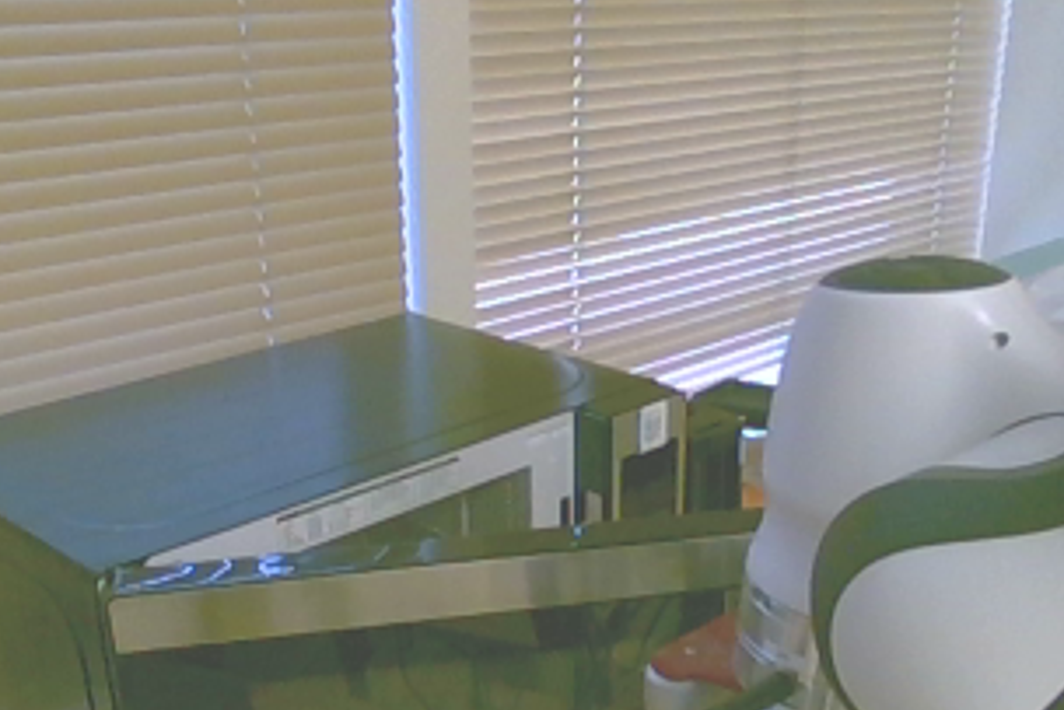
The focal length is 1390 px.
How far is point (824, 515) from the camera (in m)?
0.510
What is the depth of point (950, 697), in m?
0.396
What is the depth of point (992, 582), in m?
0.384
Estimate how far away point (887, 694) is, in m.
0.409
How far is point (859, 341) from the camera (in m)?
0.484
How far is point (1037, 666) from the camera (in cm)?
38.2
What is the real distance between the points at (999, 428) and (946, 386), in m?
0.024
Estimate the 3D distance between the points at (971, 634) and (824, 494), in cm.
12.7
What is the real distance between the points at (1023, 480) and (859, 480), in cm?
11.5
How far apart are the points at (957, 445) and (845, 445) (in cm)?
3.9
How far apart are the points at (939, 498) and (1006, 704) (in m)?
0.061
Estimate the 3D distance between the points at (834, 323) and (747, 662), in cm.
14.5
